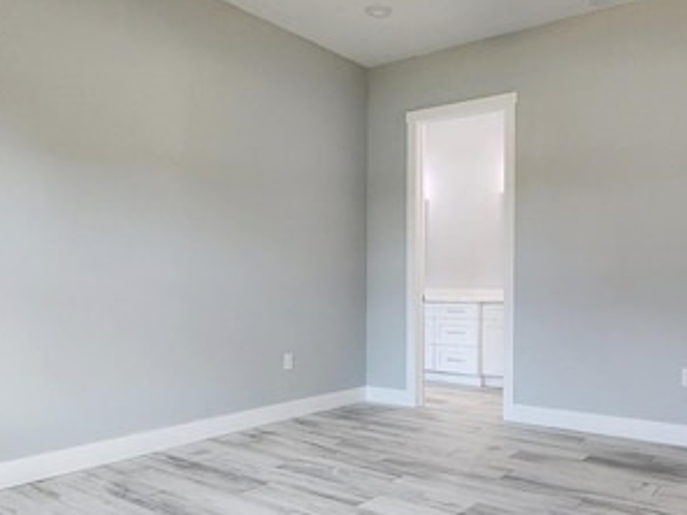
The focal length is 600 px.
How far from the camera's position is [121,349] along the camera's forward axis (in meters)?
3.46

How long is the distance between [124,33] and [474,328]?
12.5 feet

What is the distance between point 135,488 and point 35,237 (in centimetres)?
131

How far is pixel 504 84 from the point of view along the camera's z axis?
4.31m

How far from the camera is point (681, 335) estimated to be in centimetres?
345

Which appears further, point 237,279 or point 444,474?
point 237,279

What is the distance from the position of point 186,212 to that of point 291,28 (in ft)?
5.27

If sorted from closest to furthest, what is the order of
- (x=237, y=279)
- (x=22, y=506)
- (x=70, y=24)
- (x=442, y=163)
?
(x=22, y=506)
(x=70, y=24)
(x=237, y=279)
(x=442, y=163)

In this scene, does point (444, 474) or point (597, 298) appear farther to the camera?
point (597, 298)

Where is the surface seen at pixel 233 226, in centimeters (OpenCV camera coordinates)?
(-69, -20, 406)

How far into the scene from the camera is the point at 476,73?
14.6 feet

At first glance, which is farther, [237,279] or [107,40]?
[237,279]

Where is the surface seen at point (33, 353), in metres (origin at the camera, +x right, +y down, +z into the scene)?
(-1.48, 0.48, 3.12)

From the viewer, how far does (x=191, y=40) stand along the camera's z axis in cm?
387

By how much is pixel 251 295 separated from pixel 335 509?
1.85 meters

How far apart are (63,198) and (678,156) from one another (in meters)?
3.49

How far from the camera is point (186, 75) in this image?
384cm

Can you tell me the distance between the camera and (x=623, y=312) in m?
3.68

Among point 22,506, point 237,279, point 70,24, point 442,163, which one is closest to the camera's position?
point 22,506

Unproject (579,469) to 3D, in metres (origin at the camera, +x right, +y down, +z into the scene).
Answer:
(1.26, 1.13, 3.04)

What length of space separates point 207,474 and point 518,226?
257cm

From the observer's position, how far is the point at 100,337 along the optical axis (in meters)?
3.37

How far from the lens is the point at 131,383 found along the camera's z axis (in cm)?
350
